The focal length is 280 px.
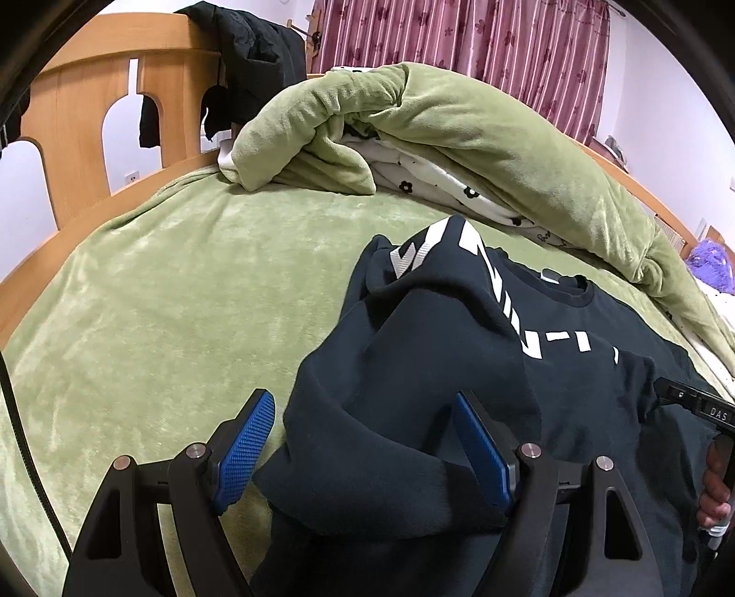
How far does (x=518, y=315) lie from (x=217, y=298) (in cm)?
28.5

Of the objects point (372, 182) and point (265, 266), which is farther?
point (372, 182)

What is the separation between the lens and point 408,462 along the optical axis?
0.096m

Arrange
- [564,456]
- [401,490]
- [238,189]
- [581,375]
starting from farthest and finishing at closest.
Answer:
[238,189] → [581,375] → [564,456] → [401,490]

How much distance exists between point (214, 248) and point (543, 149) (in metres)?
0.501

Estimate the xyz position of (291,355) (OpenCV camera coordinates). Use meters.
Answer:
(-0.051, 0.025, 0.195)

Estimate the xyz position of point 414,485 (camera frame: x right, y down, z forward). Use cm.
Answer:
(1.9, 6.1, 9.0)

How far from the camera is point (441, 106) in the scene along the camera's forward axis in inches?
13.20

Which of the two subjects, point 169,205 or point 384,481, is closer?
point 384,481

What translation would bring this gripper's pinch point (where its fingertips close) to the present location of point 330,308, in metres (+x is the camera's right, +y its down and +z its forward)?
(-0.027, -0.044, 0.104)

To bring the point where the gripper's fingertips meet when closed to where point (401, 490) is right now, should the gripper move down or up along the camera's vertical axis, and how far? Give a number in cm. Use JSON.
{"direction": "down", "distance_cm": 2.8}

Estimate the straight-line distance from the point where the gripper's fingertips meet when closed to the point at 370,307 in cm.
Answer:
6.4

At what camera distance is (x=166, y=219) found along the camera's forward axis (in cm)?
32.8

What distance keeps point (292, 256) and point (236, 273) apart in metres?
0.061

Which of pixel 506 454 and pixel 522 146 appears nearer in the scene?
pixel 506 454

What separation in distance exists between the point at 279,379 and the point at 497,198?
0.429 m

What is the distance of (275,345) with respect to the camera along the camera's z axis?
199mm

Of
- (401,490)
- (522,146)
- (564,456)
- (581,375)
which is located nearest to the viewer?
(401,490)

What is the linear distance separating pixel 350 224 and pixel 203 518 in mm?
358

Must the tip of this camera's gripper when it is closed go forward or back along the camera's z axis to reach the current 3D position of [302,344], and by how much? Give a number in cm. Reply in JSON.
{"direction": "forward", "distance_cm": 7.3}

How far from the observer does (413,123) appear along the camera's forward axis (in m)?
0.360

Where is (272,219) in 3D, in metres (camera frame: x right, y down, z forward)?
(-0.122, -0.134, 0.349)

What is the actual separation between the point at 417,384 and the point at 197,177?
565 millimetres

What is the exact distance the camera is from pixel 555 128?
35.2 centimetres

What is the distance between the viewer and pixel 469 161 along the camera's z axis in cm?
37.5

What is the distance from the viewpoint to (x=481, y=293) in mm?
134

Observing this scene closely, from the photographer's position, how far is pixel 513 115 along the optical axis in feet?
1.058
